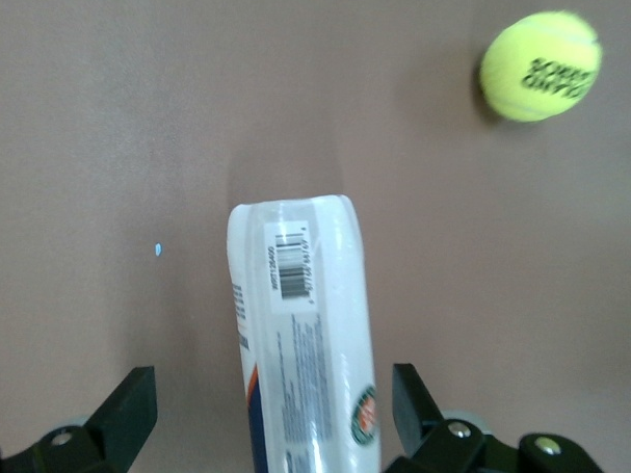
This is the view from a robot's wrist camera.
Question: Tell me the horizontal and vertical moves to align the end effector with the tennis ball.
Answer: Right: 16.0 cm, up: 14.9 cm.

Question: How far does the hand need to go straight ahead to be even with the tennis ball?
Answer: 9.7 cm.

